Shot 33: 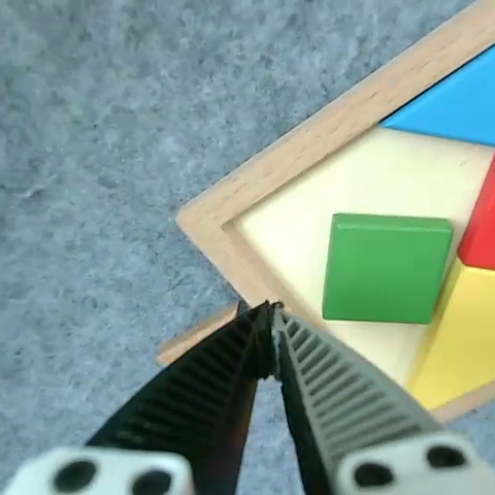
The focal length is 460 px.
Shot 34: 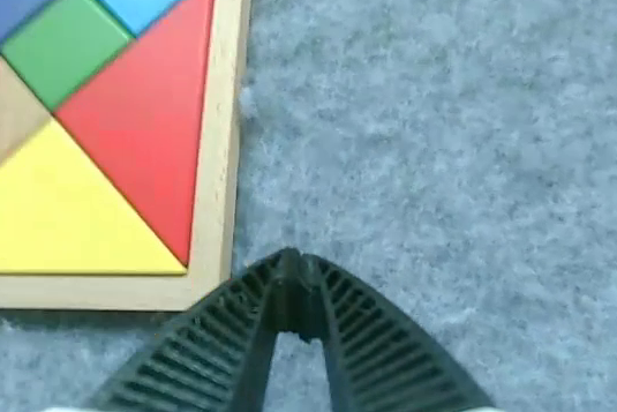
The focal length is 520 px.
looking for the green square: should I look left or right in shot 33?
Right
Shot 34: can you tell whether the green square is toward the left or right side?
Left
